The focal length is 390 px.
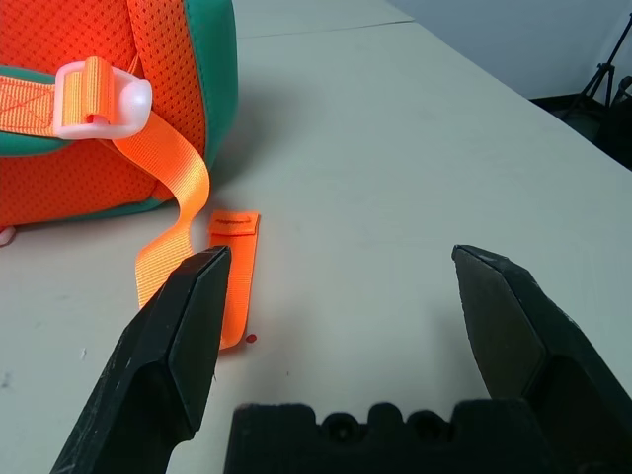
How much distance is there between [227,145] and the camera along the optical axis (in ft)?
0.881

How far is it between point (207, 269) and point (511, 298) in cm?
7.7

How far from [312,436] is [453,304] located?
12.3 cm

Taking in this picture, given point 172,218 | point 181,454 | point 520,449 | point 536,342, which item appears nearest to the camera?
point 520,449

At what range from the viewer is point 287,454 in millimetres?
57

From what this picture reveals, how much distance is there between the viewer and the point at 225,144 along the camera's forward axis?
27.0 centimetres

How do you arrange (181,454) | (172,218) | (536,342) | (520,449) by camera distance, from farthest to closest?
(172,218)
(181,454)
(536,342)
(520,449)

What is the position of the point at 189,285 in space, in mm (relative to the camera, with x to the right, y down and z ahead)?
(-30, 12, 96)

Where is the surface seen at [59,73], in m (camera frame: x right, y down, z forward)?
(-0.100, -0.065, 0.153)

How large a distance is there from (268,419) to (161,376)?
0.086ft

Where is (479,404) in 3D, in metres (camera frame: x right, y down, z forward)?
(0.028, 0.028, 0.064)

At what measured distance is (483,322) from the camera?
4.09 inches

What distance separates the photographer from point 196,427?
0.089 m

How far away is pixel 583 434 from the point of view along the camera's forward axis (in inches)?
2.76

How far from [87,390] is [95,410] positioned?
0.293ft

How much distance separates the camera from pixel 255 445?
59 millimetres

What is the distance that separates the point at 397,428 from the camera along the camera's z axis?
62 millimetres

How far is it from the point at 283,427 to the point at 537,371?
5.3cm

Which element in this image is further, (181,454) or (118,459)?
(181,454)

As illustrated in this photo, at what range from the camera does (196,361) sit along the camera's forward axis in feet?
0.298

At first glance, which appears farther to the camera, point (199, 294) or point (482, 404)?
point (199, 294)

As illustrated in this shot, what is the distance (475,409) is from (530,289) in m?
0.041
